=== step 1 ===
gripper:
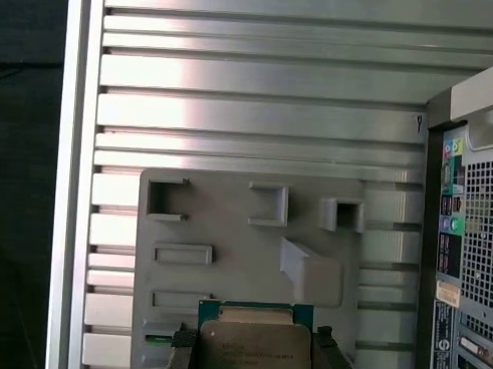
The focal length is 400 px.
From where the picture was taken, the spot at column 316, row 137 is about 15.7 inches away.
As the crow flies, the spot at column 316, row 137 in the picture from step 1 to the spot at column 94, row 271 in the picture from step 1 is 10.1 inches.
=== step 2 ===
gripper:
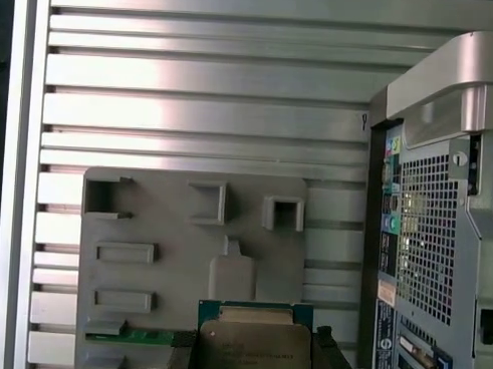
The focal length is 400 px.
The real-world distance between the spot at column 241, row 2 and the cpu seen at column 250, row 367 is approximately 14.1 inches.
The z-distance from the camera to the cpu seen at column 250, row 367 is 5.9 inches.
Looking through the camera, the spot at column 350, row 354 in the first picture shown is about 15.3 inches away.
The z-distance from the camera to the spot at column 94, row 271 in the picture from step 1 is 15.3 inches.
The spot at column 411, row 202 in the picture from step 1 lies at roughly 15.8 inches from the camera.
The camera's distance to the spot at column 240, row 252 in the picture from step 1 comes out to 15.2 inches.
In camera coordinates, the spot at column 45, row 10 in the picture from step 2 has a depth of 15.5 inches.
